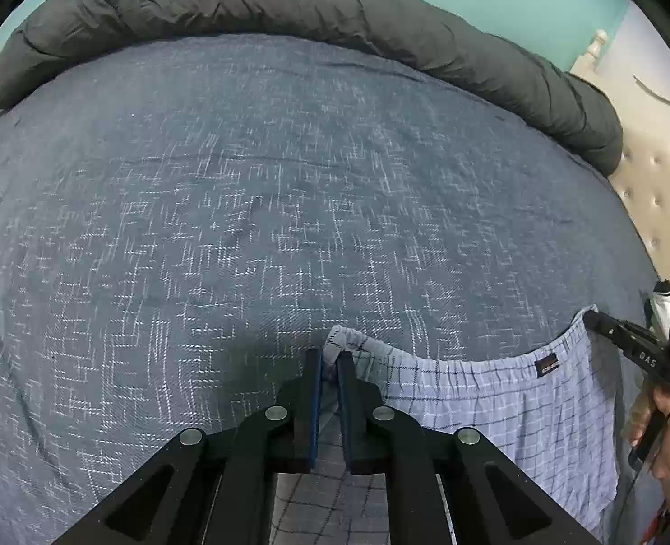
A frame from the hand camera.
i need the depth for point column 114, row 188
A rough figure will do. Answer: 0.14 meters
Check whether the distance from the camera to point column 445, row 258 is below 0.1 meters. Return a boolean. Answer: false
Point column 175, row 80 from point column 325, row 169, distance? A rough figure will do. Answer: 0.22 meters
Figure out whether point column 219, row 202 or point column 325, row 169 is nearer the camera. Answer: point column 219, row 202
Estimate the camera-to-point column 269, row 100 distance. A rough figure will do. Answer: 0.23 meters
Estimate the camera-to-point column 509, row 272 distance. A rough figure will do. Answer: 0.20 meters
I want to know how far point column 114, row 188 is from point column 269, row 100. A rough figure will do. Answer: 0.16 meters
